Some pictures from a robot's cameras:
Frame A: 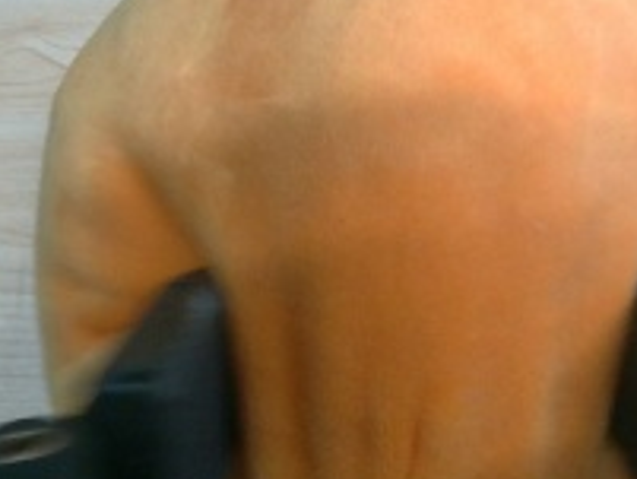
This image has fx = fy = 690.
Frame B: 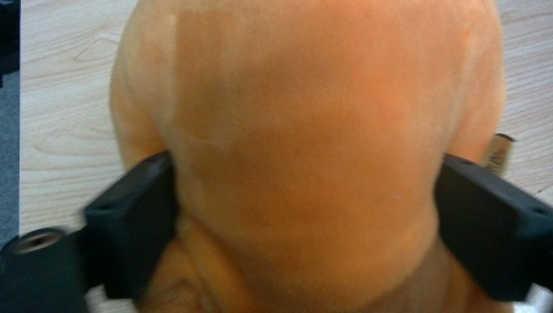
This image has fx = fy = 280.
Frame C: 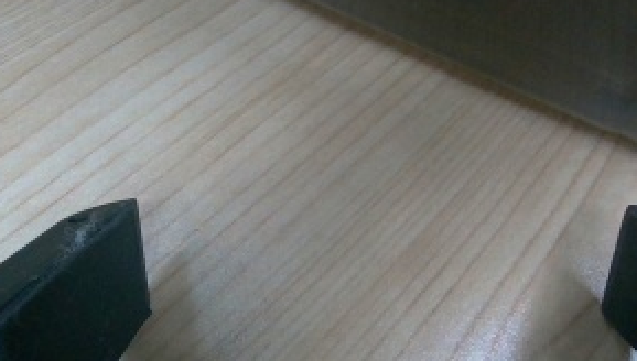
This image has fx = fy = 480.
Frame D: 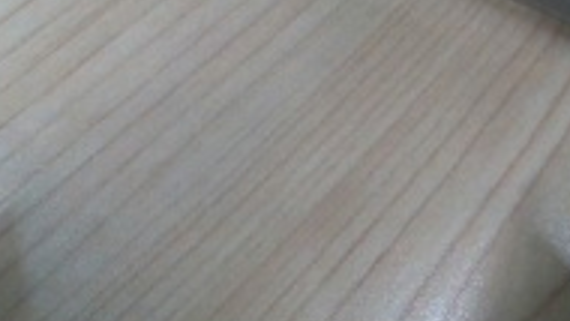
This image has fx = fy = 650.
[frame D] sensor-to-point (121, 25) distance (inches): 4.4
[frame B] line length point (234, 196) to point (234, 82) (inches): 1.2
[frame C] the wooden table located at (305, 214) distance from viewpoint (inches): 4.1
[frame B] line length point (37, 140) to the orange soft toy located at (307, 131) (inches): 6.4
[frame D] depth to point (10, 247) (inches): 3.7
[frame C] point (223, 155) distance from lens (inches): 4.4
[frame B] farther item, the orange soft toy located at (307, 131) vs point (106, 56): point (106, 56)
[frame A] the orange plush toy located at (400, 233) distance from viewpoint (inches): 3.2
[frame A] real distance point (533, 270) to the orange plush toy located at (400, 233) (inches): 0.7
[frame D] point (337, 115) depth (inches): 4.3
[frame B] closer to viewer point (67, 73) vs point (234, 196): point (234, 196)
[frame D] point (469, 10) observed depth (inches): 4.8
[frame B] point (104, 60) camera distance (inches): 6.7
